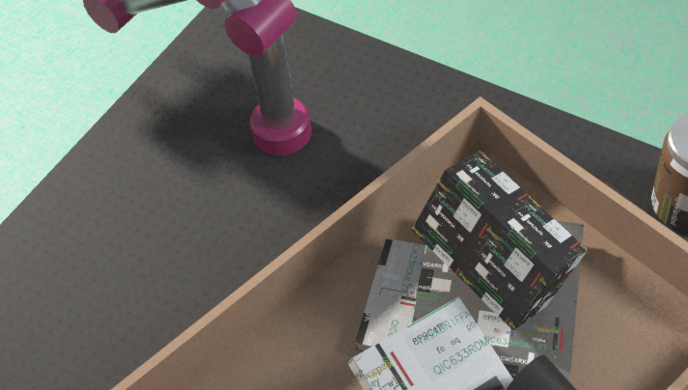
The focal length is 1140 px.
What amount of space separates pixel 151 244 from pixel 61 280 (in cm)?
11.1

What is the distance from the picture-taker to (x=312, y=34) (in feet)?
5.038

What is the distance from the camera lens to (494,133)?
1.350 m

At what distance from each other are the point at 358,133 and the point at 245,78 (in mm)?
180

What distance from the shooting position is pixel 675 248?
120.5 cm

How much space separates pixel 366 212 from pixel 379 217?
0.034m

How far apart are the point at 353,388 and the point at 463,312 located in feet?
0.485

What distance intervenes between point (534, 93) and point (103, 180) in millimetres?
1137

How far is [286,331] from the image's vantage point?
1259 millimetres

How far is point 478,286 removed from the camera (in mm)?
1186

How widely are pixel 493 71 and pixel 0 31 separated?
1.090 meters

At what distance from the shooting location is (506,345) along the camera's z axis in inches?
46.66

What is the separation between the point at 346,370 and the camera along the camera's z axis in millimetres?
1225

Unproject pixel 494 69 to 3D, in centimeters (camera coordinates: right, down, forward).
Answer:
(31.1, -25.8, 235.2)

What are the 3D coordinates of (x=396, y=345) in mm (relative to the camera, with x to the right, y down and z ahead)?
(52, 148, 1132)

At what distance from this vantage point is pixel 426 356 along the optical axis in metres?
1.134

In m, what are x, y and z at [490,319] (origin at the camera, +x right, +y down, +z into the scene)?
(0.155, 0.131, 1.206)

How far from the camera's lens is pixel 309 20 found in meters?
1.551
